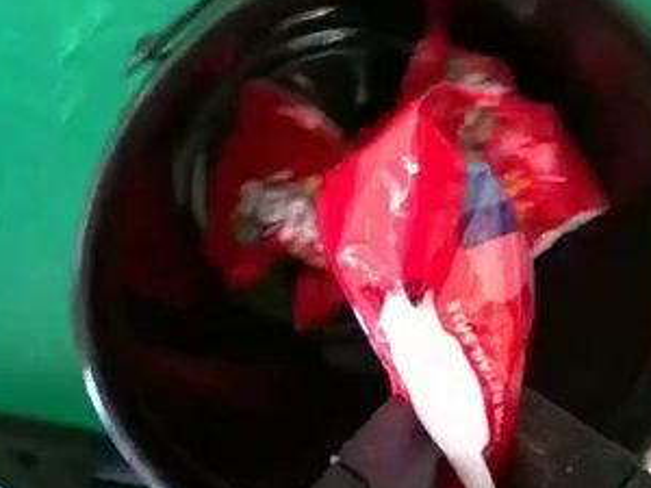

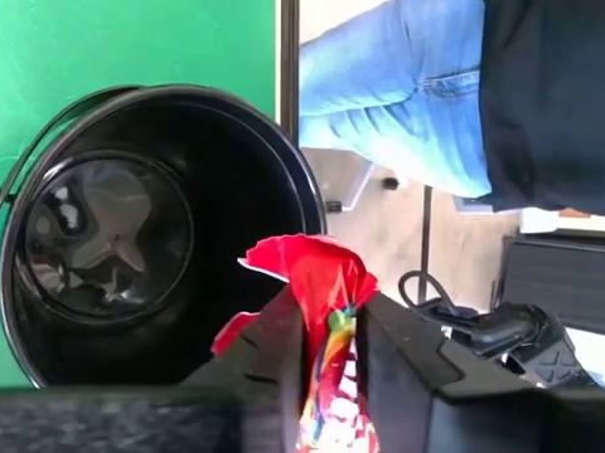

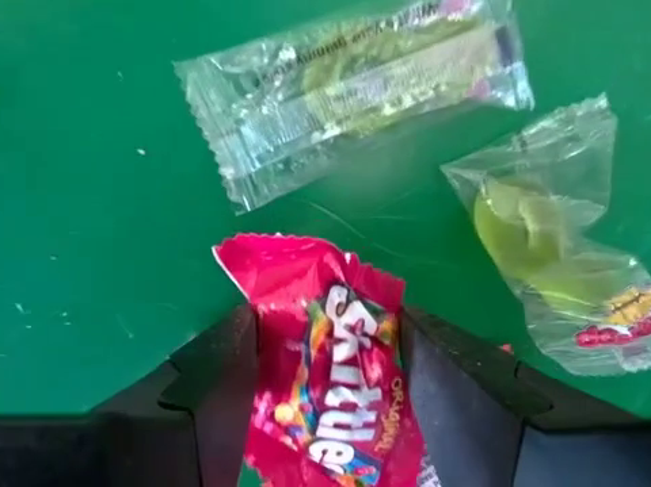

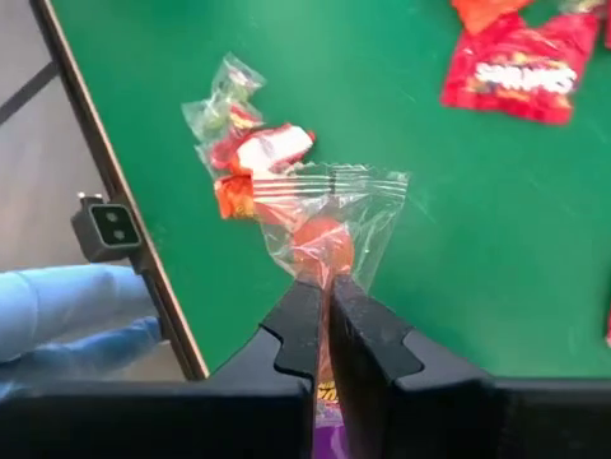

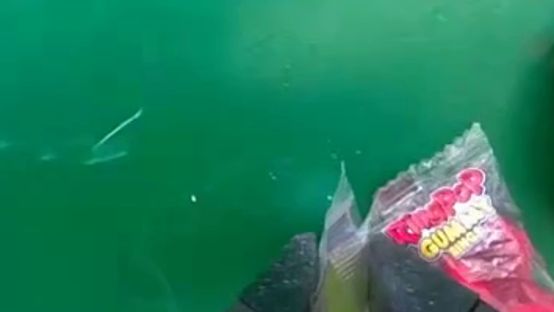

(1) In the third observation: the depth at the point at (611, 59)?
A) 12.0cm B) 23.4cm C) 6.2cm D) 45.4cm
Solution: A
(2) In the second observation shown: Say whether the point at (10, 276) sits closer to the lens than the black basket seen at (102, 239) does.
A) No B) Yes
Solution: B
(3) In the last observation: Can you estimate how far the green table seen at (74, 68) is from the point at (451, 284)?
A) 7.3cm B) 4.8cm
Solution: A
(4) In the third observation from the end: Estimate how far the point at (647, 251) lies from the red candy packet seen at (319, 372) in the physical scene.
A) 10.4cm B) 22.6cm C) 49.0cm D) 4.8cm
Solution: A
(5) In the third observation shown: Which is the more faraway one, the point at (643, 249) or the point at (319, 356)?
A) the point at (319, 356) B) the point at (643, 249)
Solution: B
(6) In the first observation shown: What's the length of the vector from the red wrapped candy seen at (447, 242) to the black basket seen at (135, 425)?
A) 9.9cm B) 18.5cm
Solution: A
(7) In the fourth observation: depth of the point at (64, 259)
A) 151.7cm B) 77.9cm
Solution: A
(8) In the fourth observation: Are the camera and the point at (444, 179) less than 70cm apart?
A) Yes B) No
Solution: A
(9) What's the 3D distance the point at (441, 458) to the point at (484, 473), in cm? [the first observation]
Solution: 0.6cm
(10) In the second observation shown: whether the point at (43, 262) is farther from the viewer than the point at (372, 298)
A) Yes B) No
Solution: A
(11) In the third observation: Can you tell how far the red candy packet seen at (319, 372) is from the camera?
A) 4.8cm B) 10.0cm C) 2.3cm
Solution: B
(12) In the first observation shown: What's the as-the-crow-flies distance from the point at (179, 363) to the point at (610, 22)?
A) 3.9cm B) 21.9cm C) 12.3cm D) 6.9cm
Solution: C
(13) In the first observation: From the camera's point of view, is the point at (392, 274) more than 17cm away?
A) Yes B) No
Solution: B
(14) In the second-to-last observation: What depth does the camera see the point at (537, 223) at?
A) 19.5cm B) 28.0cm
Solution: B
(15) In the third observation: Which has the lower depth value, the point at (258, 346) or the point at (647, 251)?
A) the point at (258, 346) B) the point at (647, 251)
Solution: A
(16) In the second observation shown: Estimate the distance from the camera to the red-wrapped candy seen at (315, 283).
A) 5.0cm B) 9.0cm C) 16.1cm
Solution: B
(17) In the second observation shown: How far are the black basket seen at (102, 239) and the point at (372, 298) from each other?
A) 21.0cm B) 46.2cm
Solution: A
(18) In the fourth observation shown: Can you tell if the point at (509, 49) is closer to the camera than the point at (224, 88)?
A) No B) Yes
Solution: B
